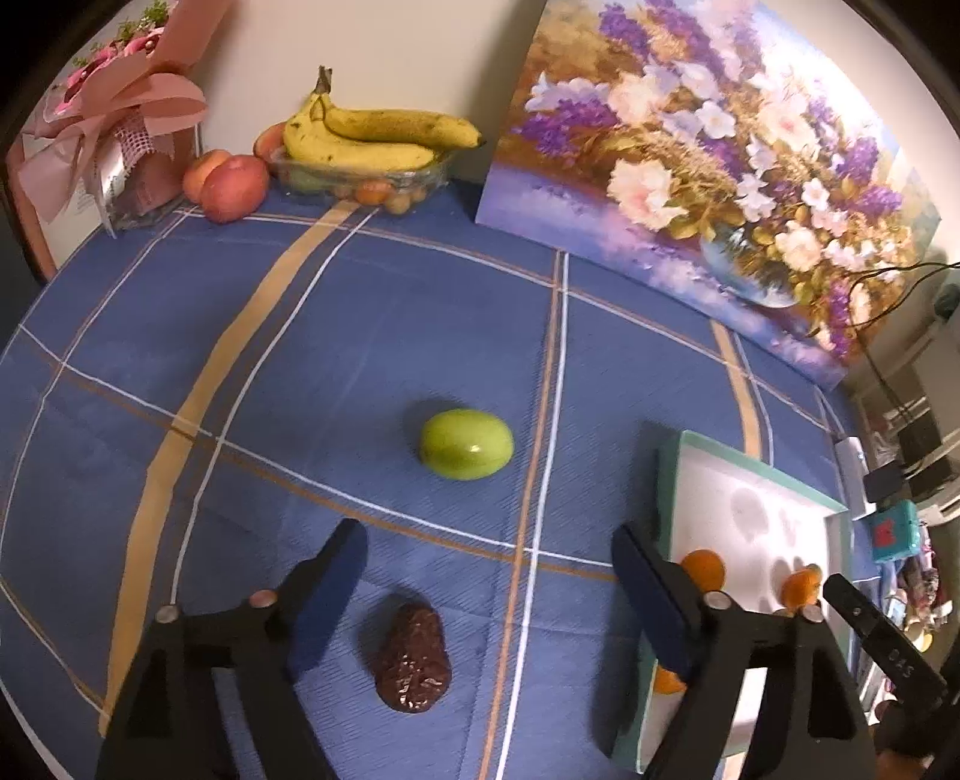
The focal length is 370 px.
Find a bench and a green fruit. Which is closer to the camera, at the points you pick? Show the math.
Bench: pixel (300, 360), depth ≈ 21.9 cm
Green fruit: pixel (465, 444), depth ≈ 18.7 cm
Depths: 18.7 < 21.9
Closer to the camera: green fruit
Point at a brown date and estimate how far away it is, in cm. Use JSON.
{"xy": [413, 666], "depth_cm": 13.4}
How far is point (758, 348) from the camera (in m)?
0.372
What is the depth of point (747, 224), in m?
0.272
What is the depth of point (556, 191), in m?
0.298
